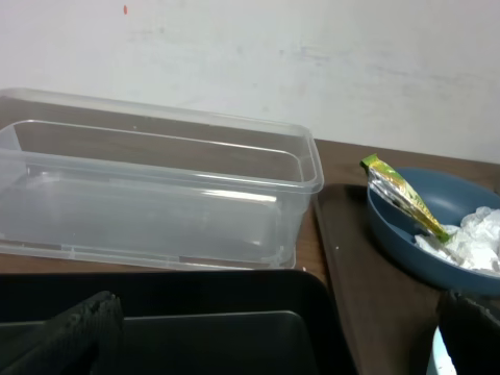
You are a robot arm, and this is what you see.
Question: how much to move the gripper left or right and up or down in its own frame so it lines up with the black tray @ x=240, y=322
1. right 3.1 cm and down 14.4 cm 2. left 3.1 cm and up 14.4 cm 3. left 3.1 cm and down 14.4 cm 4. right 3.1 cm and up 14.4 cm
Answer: 3

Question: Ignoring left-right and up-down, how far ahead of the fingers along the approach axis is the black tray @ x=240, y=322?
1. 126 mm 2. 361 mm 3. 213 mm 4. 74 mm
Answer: 1

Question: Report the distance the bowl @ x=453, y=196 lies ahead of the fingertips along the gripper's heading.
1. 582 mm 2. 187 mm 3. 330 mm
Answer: 3

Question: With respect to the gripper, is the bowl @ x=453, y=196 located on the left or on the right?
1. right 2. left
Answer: 1

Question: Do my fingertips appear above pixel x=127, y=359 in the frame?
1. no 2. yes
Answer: 2

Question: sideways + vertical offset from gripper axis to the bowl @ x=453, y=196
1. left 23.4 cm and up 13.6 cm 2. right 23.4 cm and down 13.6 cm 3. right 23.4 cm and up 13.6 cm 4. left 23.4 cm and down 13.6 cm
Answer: 2

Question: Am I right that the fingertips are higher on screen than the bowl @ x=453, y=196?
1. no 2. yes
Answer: 1

